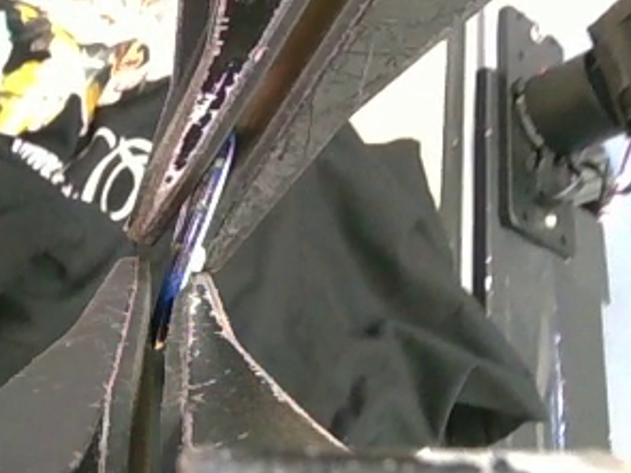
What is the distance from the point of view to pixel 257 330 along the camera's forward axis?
0.396m

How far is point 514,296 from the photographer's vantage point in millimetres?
549

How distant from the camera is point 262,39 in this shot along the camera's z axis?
0.117 metres

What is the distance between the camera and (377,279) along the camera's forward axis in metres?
0.455

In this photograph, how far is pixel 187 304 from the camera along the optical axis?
0.118m

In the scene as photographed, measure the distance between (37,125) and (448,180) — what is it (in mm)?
304

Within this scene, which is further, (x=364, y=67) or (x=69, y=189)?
(x=69, y=189)

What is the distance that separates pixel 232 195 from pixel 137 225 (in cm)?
1.7

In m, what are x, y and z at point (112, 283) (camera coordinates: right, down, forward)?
(-0.031, 0.007, 0.127)

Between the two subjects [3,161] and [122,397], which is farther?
[3,161]

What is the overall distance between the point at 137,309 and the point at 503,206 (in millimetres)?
477

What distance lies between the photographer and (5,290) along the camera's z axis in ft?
0.922

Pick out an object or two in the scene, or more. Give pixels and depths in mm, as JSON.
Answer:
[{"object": "tiny round blue brooch", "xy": [193, 230], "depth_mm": 133}]

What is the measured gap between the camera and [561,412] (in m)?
0.545

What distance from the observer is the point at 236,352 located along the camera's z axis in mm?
102

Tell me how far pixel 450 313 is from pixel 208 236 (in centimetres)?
33.7

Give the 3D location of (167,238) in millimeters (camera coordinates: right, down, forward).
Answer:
(-25, 0, 142)

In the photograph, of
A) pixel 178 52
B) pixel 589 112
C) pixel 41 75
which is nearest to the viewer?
pixel 178 52
